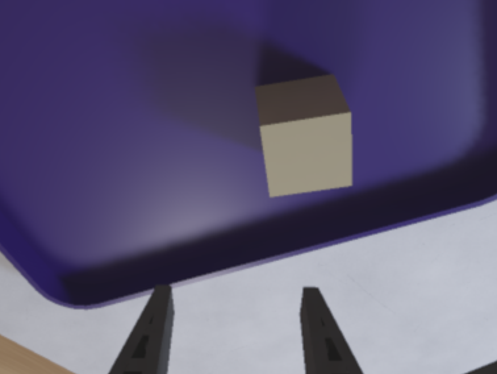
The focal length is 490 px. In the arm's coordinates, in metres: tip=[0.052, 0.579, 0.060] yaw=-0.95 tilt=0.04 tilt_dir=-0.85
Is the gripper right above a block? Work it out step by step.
Block: at (305, 134)
Where the gripper would land: (230, 138)
Offset right in the picture ~ 0.024 m
Offset up in the picture ~ 0.018 m
Picture right, in the arm's axes = (cos(yaw), sin(yaw)) = (cos(-0.95), sin(-0.95)) = (0.582, -0.813)
Picture up, in the arm's axes = (-sin(yaw), cos(yaw)) = (0.813, 0.582)
Move = offset right * picture right + offset up * picture up = 0.024 * (0.582, -0.813) + 0.018 * (0.813, 0.582) = (0.029, -0.009) m
New position = tip + move = (0.052, 0.579) + (0.029, -0.009) = (0.081, 0.570) m
Length of the move = sqrt(0.029**2 + (-0.009)**2) = 0.030 m
Lined up (within 0.02 m)? 0.030 >= 0.02, so no
